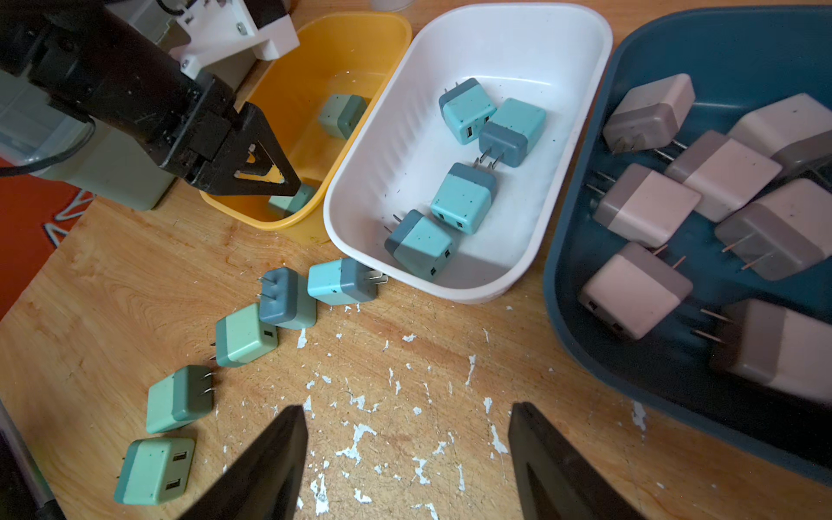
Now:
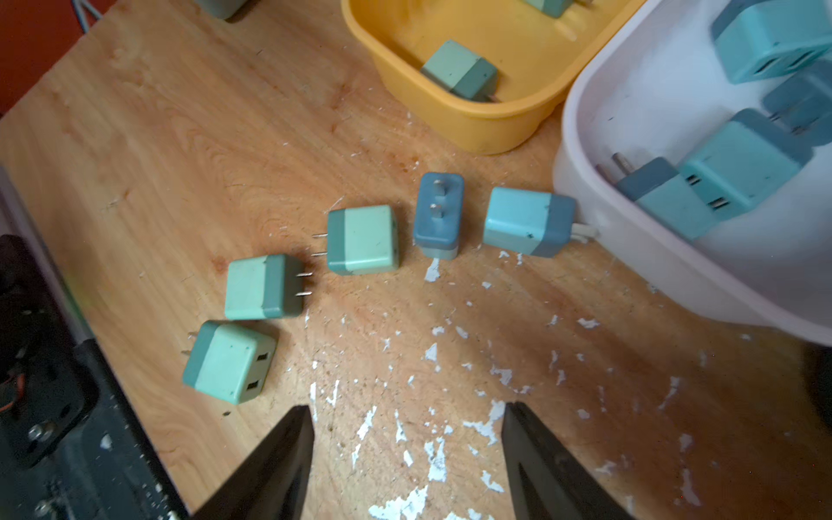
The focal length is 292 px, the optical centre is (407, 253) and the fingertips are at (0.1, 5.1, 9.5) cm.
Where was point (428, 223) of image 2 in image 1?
[267, 307]
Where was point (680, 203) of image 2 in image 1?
[426, 235]
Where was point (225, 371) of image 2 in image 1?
[146, 478]
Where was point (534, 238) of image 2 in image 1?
[338, 292]
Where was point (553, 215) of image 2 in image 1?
[344, 272]
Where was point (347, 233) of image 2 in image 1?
[228, 333]
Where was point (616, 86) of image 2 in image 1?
[394, 170]
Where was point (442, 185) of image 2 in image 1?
[272, 278]
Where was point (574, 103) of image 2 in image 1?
[327, 200]
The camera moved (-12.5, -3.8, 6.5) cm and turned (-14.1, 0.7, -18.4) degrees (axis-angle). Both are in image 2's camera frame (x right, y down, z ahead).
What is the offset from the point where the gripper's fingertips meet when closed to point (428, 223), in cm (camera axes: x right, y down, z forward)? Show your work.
In image 1: (267, 307)
Lens distortion: small
Without the rotation = (267, 307) rotated by (14.1, -0.7, 18.4) degrees = (264, 188)
Parallax in x = 264 - 428 = -164 px
Pixels from centre = 264 - 407 = -143 px
Depth = (focal length * move right - pixels from centre * move ahead) / parallax = (292 * (-12.5) - (-143) * 6.5) / (-164) = (-3650 - (-929.5)) / (-164) = -2720.5 / (-164) = 16.6 cm
Right of the camera = (x - centre x) * depth / focal length = (428 - 407) * 16.6 / 292 = 1.2 cm
Down from the camera = (y - centre y) * depth / focal length = (223 - 253) * 16.6 / 292 = -1.7 cm
Offset = (right, down, depth) - fingertips = (1.2, -1.7, 16.6) - (0.1, 5.1, 9.5) = (1.1, -6.8, 7.1) cm
Between the fingers? no
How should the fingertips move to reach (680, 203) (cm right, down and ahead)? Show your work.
In image 1: (426, 235)
Lens distortion: small
Without the rotation = (426, 235) rotated by (14.1, -0.7, 18.4) degrees = (440, 168)
Parallax in x = 440 - 680 = -240 px
Pixels from centre = 440 - 407 = 33 px
Depth = (focal length * move right - pixels from centre * move ahead) / parallax = (292 * (-12.5) - 33 * 6.5) / (-240) = (-3650 - 214.5) / (-240) = -3864.5 / (-240) = 16.1 cm
Right of the camera ~ 15.2 cm
Down from the camera ~ -2.6 cm
Offset = (right, down, depth) - fingertips = (15.2, -2.6, 16.1) - (0.1, 5.1, 9.5) = (15.1, -7.7, 6.6) cm
Between the fingers? no
